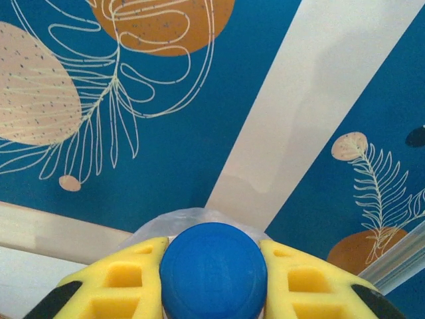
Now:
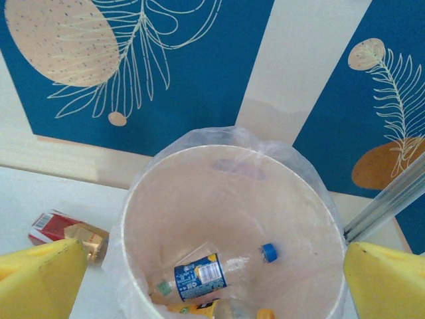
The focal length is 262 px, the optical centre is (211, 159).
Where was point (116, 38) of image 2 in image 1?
[80, 98]
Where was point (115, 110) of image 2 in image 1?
[69, 174]
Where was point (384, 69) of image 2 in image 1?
[366, 162]
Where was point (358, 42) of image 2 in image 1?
[343, 134]
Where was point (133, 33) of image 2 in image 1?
[101, 96]
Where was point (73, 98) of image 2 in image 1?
[16, 155]
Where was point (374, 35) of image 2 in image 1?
[358, 129]
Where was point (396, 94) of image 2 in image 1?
[375, 185]
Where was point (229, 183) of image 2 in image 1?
hidden
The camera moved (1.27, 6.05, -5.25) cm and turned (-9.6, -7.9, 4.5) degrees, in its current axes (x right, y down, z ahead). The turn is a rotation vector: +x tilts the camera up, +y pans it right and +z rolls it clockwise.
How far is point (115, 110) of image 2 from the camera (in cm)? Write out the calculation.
In image 1: (69, 174)
Lens distortion: small
Without the rotation = (69, 174) rotated by (9.6, 7.9, -4.5) degrees = (112, 139)
Disparity in y = 139 - 110 = 29 px
Pixels from centre = 139 - 159 = -20 px
Depth = (focal length · move down - pixels from centre · move ahead) / disparity = (262 · 6.05 - (-20) · (-5.25)) / 29 = (1585.1 - 105) / 29 = 1480.1 / 29 = 51.0 cm
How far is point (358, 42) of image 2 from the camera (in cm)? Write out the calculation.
In image 1: (343, 134)
Lens distortion: small
Without the rotation = (343, 134) rotated by (9.6, 7.9, -4.5) degrees = (393, 71)
Disparity in x = 393 - 358 = 35 px
Pixels from centre = 393 - 211 = 182 px
Depth = (focal length · move right - pixels from centre · move ahead) / disparity = (262 · 1.27 - 182 · (-5.25)) / 35 = (332.74 - (-955.5)) / 35 = 1288.24 / 35 = 36.8 cm
